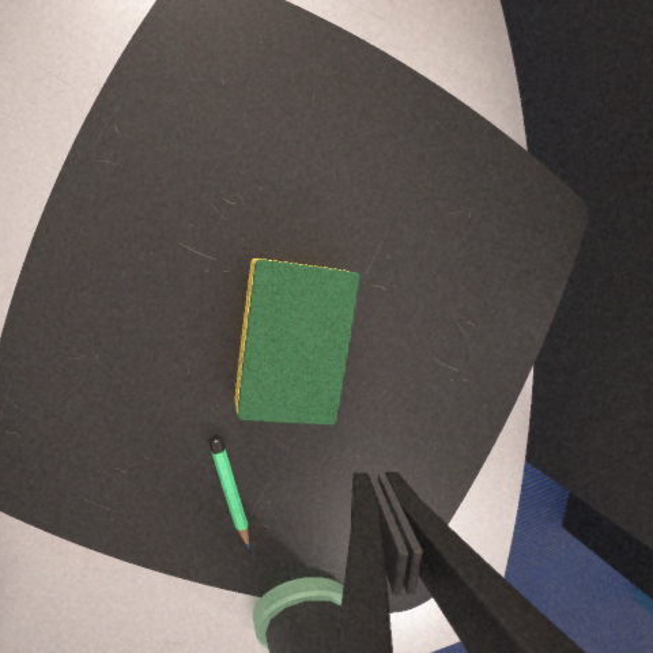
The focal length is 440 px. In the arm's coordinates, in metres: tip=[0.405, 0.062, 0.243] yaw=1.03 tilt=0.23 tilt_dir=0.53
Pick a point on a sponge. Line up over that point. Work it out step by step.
Sponge: pixel (294, 342)
Going straight down, the gripper lands at: (285, 361)
Error right in the picture ~ 0.005 m
Error up in the picture ~ 0.011 m
Picture right, in the arm's axes = (cos(yaw), sin(yaw)) = (cos(1.03), sin(1.03)) = (0.515, 0.857)
Picture up, in the arm's axes = (-sin(yaw), cos(yaw)) = (-0.857, 0.515)
Move = error right * picture right + error up * picture up = 0.005 * (0.515, 0.857) + 0.011 * (-0.857, 0.515) = (-0.007, 0.010) m
Goal = tip + move = (0.405, 0.062) + (-0.007, 0.010) = (0.398, 0.072) m
Distance to move = sqrt((-0.007)**2 + 0.010**2) = 0.012 m
Lined up before moving (within 0.02 m)? 0.012 < 0.02, so yes
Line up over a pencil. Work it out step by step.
Pencil: pixel (229, 486)
Going straight down, the gripper lands at: (285, 361)
Error right in the picture ~ -0.034 m
Error up in the picture ~ -0.094 m
Picture right, in the arm's axes = (cos(yaw), sin(yaw)) = (cos(1.03), sin(1.03)) = (0.515, 0.857)
Picture up, in the arm's axes = (-sin(yaw), cos(yaw)) = (-0.857, 0.515)
Move = error right * picture right + error up * picture up = -0.034 * (0.515, 0.857) + (-0.094) * (-0.857, 0.515) = (0.063, -0.078) m
Goal = tip + move = (0.405, 0.062) + (0.063, -0.078) = (0.468, -0.016) m
Distance to move = sqrt(0.063**2 + (-0.078)**2) = 0.100 m
Lined up before moving (within 0.02 m)? 0.100 >= 0.02, so no
